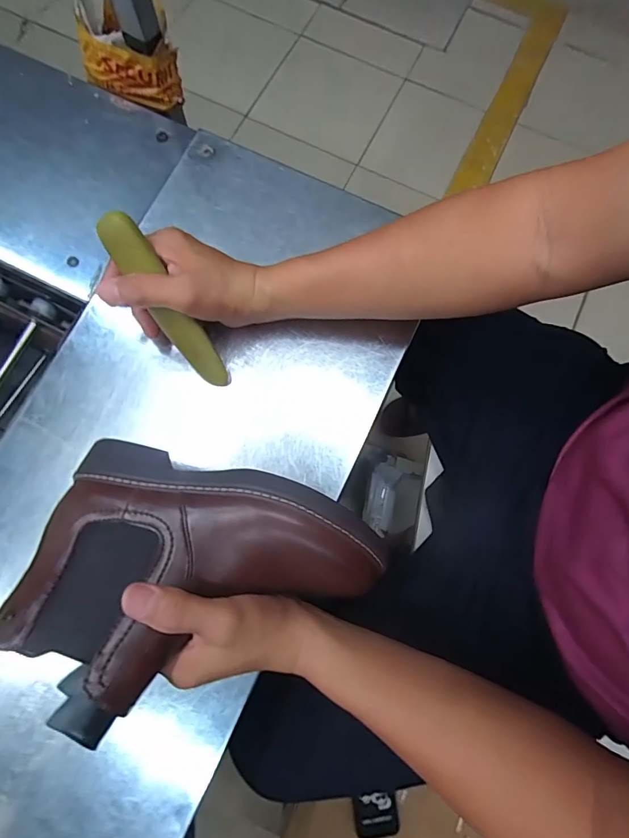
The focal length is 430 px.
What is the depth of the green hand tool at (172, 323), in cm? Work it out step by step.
Edges: (106, 213), (221, 386)
Actual size across the view ≈ 17.8 cm
Apparent size = √((221 − 106)² + (386 − 213)²) = 208 px
Distance = focal length × actual size / apparent size = 430 × 17.8 / 208 = 36.8 cm
